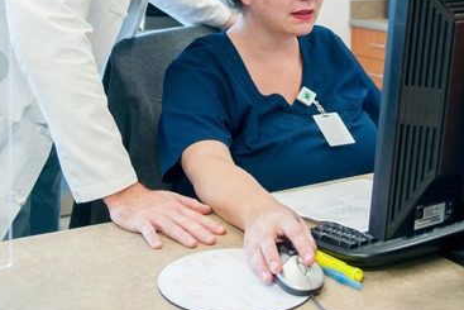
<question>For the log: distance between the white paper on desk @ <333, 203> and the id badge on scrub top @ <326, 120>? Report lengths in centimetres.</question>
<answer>30 cm</answer>
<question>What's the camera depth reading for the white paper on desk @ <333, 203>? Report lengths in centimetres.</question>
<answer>172 cm</answer>
